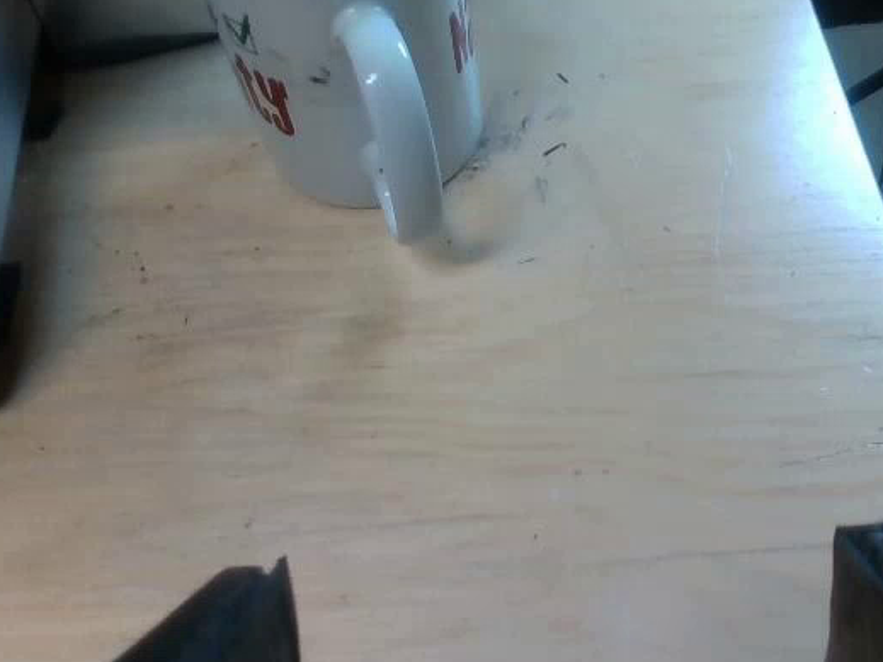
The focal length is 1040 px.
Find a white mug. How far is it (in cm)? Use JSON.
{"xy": [353, 57], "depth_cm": 29.1}
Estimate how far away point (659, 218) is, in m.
0.36
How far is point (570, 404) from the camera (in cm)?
32.5
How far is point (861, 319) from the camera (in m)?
0.34
